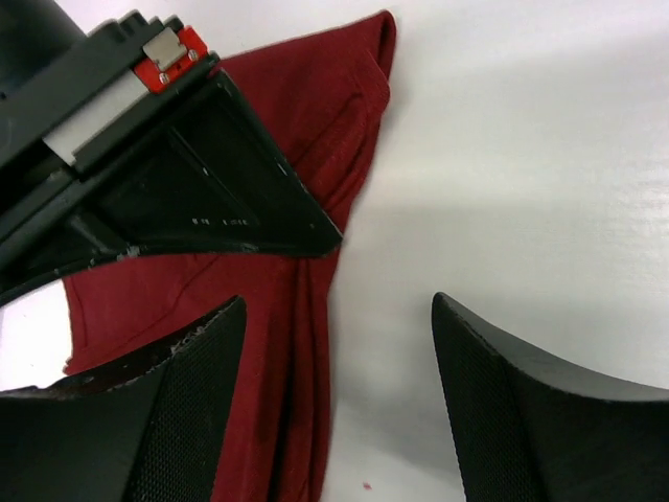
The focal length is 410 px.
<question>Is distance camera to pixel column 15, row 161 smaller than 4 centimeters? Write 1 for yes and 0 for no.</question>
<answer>0</answer>
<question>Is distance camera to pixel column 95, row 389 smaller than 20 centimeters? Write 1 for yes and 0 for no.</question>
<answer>1</answer>
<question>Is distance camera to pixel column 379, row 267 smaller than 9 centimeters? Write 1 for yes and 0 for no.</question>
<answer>0</answer>
